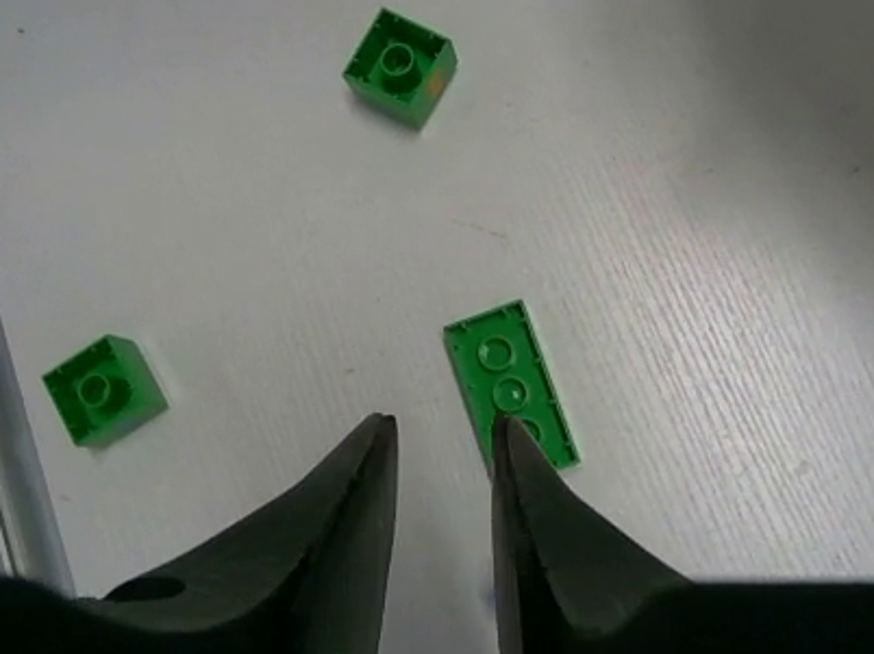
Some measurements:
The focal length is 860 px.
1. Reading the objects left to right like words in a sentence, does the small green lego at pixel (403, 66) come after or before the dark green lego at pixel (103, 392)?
after
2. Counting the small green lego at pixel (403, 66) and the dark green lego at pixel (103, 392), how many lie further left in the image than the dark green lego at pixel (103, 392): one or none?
none
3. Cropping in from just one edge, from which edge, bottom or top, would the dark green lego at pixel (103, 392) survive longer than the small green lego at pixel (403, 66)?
top
